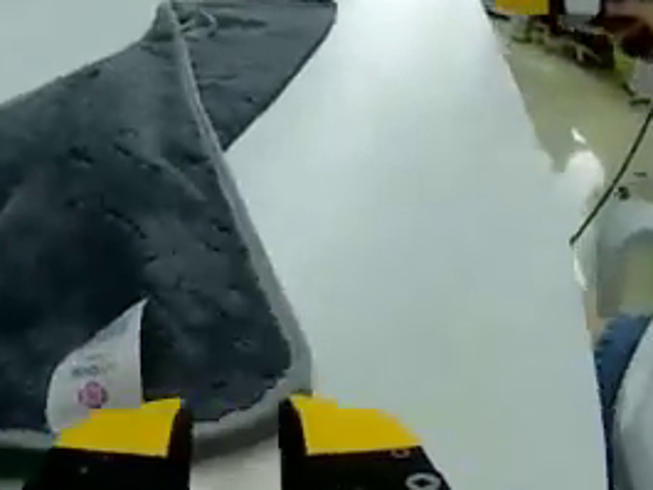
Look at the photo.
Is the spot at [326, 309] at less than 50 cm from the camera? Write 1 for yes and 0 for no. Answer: 1
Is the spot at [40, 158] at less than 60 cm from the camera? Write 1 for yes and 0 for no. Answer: 1
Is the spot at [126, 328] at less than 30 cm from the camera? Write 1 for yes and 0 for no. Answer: 1
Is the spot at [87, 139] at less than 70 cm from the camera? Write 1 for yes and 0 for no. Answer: 1
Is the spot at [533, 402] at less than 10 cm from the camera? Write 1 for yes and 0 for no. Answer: 0
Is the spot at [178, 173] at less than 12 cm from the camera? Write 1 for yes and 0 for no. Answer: 0
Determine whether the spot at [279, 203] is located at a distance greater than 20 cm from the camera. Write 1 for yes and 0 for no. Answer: 1
